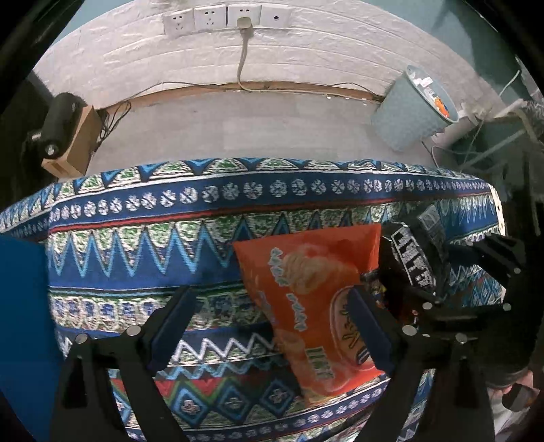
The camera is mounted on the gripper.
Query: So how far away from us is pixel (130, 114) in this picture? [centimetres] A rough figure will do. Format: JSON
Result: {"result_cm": 54}
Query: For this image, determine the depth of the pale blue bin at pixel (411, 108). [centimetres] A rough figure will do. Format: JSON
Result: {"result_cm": 44}
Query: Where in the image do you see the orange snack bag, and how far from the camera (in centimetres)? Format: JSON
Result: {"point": [319, 305], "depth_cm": 11}
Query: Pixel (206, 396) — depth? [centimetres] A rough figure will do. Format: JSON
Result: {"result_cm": 12}
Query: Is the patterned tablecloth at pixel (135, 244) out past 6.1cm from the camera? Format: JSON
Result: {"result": true}
